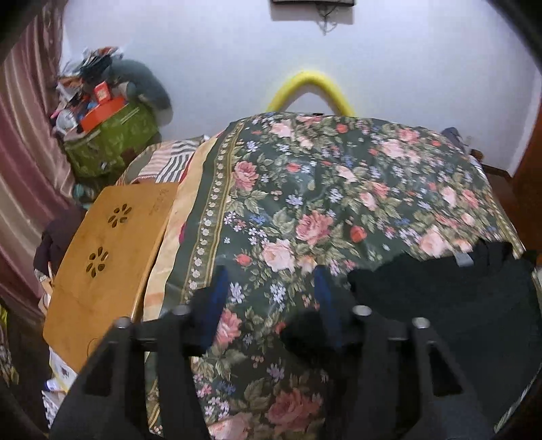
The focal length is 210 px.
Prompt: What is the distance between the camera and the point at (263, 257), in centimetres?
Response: 31.2

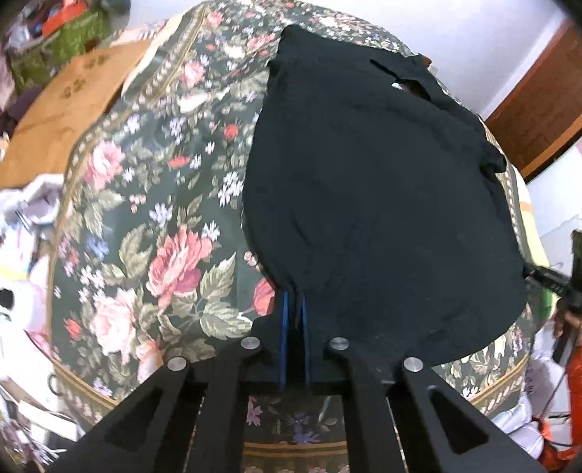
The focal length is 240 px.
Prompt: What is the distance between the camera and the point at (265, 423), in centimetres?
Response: 9.3

